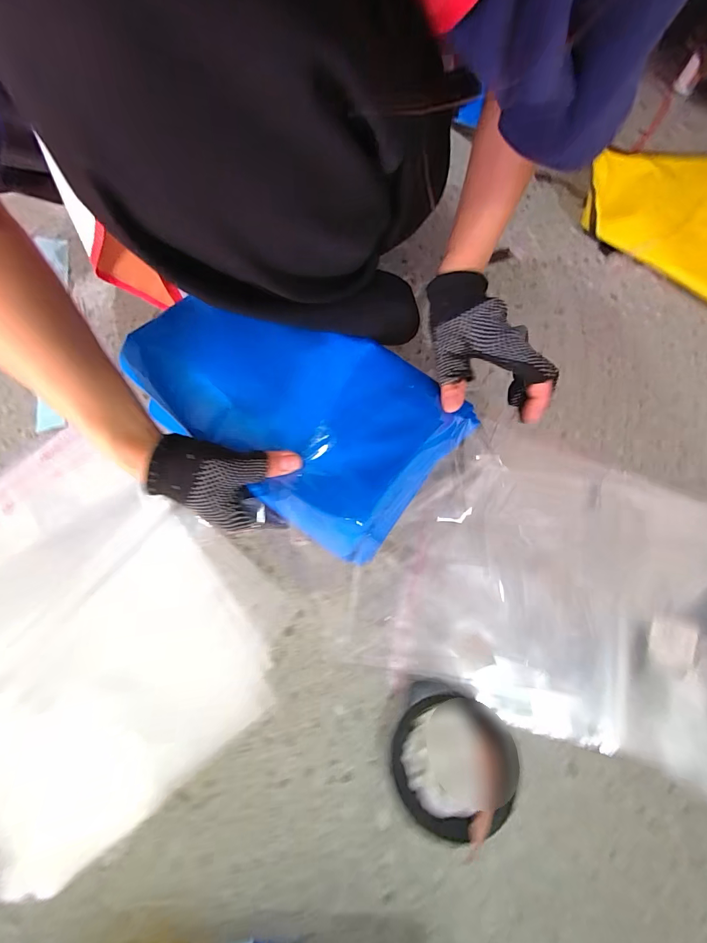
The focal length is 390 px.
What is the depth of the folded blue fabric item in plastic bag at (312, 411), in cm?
33.5
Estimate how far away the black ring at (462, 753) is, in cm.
35.0
